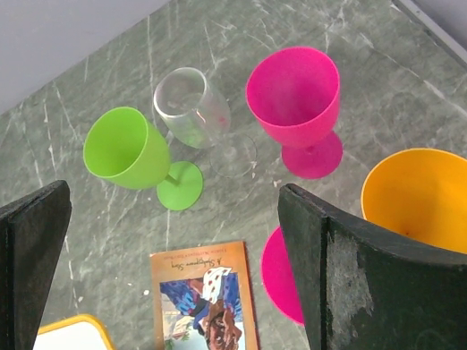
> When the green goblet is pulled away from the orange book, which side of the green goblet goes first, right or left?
left
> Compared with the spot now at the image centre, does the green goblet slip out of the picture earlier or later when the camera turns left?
later
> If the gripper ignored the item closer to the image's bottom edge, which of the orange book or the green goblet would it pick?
the green goblet
